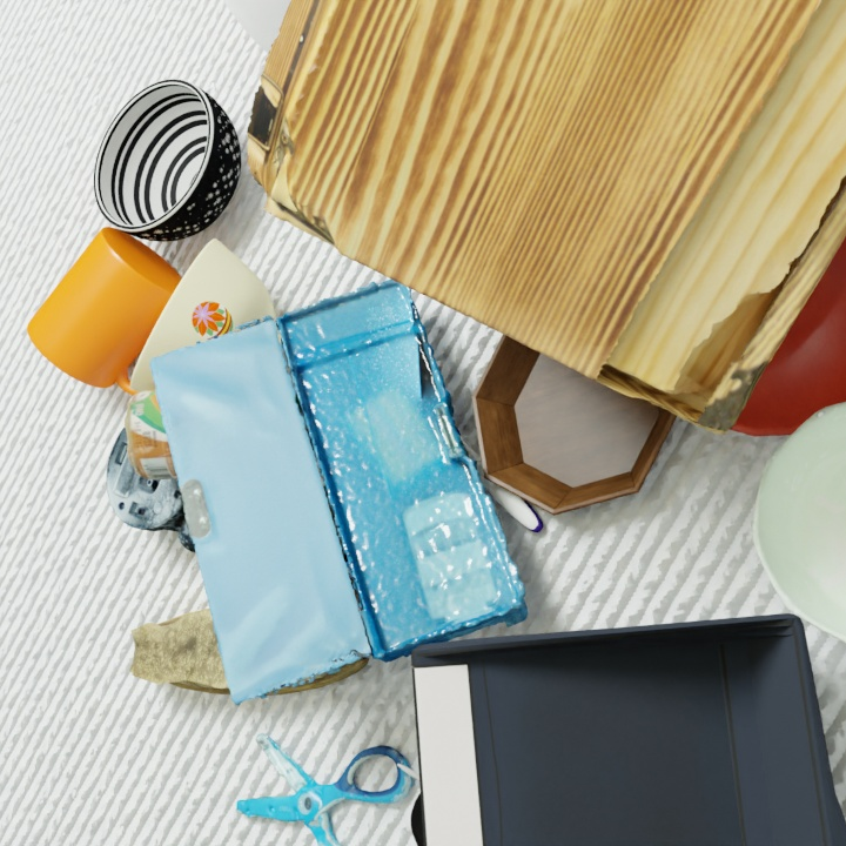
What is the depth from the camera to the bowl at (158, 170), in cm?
81.7
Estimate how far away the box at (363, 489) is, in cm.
63.5
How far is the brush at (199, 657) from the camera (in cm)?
70.4
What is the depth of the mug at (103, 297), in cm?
81.7
